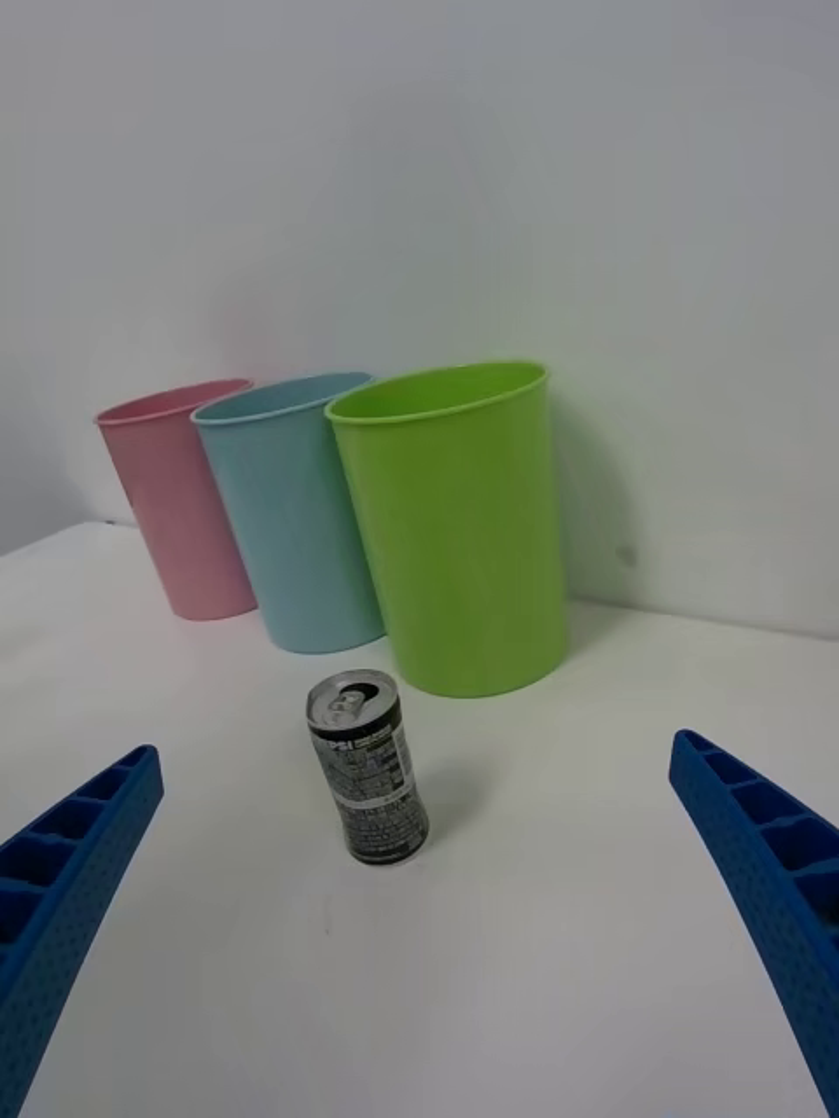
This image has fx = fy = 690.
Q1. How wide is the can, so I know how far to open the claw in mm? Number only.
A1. 46

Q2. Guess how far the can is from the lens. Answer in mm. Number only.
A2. 353

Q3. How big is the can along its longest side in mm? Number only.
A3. 113

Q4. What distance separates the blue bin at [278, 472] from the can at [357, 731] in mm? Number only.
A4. 259

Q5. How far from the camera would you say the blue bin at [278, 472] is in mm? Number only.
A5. 543

